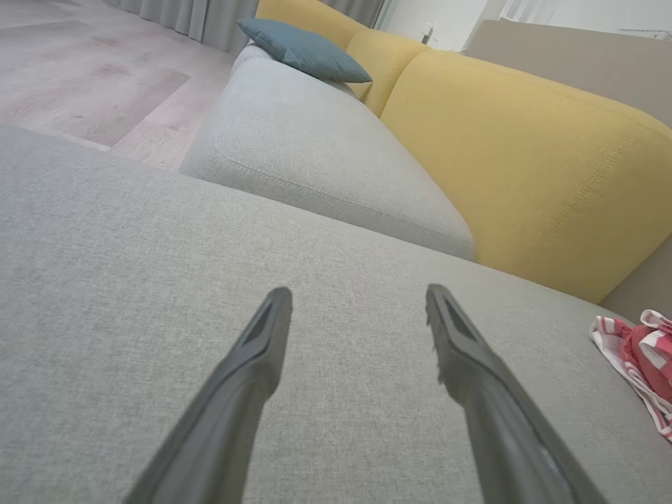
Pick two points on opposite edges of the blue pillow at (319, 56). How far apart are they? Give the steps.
True size ≈ 65.9 cm
Endpoints: (239, 21), (371, 80)
Apparent size = √((371 - 239)² + (80 - 21)²) = 145 px
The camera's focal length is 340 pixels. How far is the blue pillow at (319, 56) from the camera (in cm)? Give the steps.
Distance = focal length × true size / apparent size = 340 × 65.9 / 145 = 154.5 cm
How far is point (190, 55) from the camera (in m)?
2.40
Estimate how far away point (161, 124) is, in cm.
129.3
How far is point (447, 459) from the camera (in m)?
0.19
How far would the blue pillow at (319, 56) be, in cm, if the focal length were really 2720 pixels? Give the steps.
Distance = focal length × true size / apparent size = 2720 × 65.9 / 145 = 1236.2 cm
